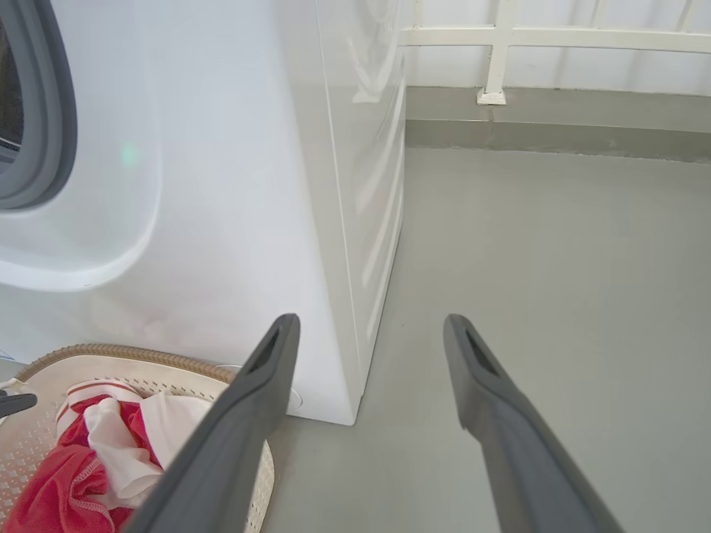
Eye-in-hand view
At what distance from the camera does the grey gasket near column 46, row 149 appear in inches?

Roughly 10 inches.

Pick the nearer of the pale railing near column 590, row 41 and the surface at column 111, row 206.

The surface at column 111, row 206.

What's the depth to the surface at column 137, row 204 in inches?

Roughly 11 inches.

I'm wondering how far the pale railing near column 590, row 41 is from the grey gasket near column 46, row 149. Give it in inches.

Roughly 44 inches.

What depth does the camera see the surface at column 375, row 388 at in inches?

Roughly 19 inches.

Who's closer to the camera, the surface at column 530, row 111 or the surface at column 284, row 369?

The surface at column 284, row 369.

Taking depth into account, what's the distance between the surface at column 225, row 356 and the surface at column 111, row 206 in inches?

Roughly 7 inches.

